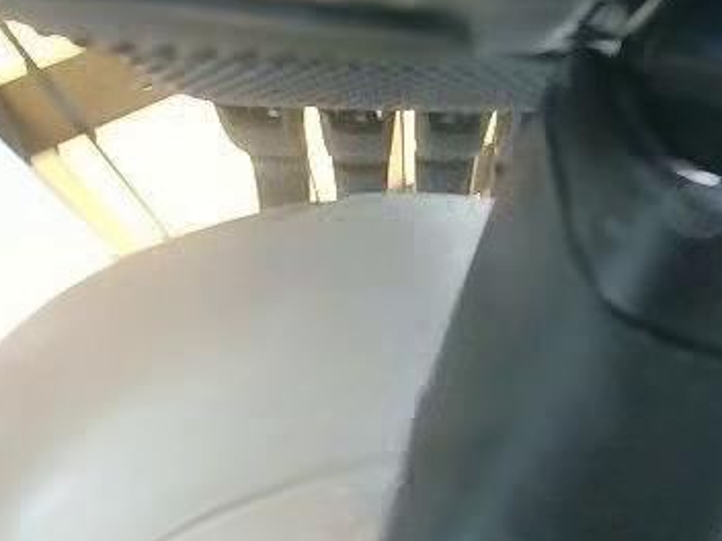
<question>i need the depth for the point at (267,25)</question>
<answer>2.6 inches</answer>
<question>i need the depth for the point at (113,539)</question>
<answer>4.8 inches</answer>
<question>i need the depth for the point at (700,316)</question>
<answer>1.9 inches</answer>
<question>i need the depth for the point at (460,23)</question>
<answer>2.4 inches</answer>
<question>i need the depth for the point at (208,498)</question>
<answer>4.5 inches</answer>
